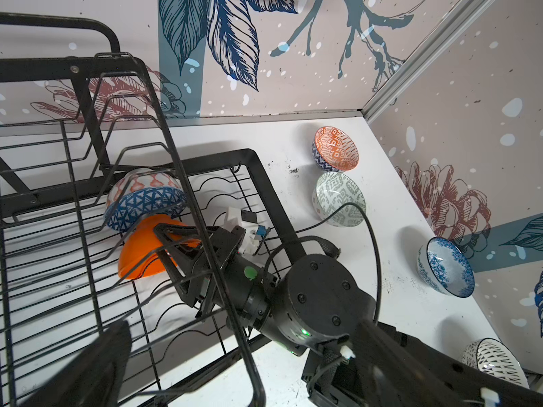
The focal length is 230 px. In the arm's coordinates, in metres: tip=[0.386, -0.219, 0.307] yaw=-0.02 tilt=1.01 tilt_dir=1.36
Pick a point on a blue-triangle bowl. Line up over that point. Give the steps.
Blue-triangle bowl: at (145, 208)
Going straight down, the gripper lands at: (181, 336)
Error right in the image ~ -0.071 m
Error up in the image ~ 0.143 m
Image right, in the arm's axes = (cos(yaw), sin(yaw)) = (cos(-0.02), sin(-0.02)) = (1.000, -0.020)
Image up, in the arm's axes = (-sin(yaw), cos(yaw)) = (0.020, 1.000)
Move = error right * image right + error up * image up = -0.071 * (1.000, -0.020) + 0.143 * (0.020, 1.000) = (-0.068, 0.144) m
New position = tip + move = (0.386, -0.219) + (-0.068, 0.144) = (0.318, -0.075) m
Length of the move = sqrt((-0.068)**2 + 0.144**2) = 0.159 m
Lined up before moving (within 0.02 m)? 0.159 >= 0.02, so no
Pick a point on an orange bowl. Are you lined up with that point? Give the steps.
Orange bowl: at (139, 254)
Going straight down, the gripper lands at: (181, 336)
Error right in the image ~ -0.065 m
Error up in the image ~ 0.079 m
Image right, in the arm's axes = (cos(yaw), sin(yaw)) = (cos(-0.02), sin(-0.02)) = (1.000, -0.020)
Image up, in the arm's axes = (-sin(yaw), cos(yaw)) = (0.020, 1.000)
Move = error right * image right + error up * image up = -0.065 * (1.000, -0.020) + 0.079 * (0.020, 1.000) = (-0.063, 0.080) m
New position = tip + move = (0.386, -0.219) + (-0.063, 0.080) = (0.323, -0.139) m
Length of the move = sqrt((-0.063)**2 + 0.080**2) = 0.102 m
Lined up (within 0.02 m)? 0.102 >= 0.02, so no
